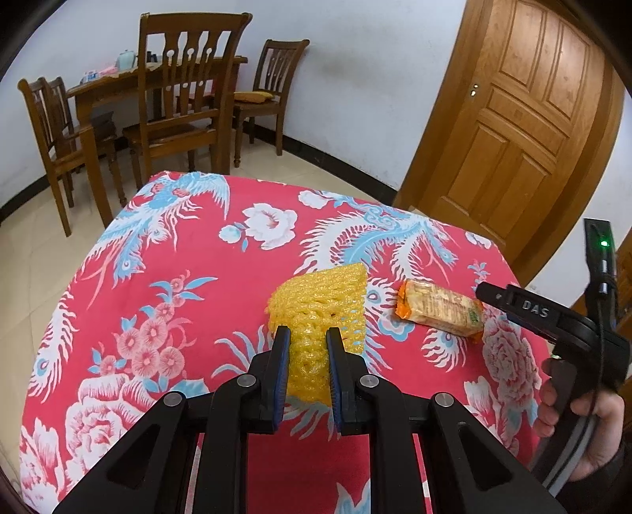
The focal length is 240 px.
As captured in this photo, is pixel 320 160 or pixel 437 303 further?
pixel 320 160

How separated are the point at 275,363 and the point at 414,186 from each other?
4.722ft

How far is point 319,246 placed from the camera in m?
0.241

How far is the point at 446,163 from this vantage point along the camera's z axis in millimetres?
1231

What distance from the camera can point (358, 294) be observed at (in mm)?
134

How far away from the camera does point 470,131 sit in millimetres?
1021

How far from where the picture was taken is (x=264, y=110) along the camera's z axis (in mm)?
1300

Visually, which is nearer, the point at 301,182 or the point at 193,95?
the point at 193,95

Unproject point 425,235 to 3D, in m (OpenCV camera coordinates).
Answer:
(0.155, -0.047, 0.301)

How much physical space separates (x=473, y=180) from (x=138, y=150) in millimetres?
1735

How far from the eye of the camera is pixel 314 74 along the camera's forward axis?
4.085 ft

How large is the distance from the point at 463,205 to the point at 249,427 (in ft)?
5.373

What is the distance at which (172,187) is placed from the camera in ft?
0.860

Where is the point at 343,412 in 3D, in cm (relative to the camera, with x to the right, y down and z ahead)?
(1.0, 4.3, 6.5)

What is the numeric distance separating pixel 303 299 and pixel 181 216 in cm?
18.3

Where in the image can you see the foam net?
(318,312)

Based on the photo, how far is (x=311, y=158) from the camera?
1.647 meters
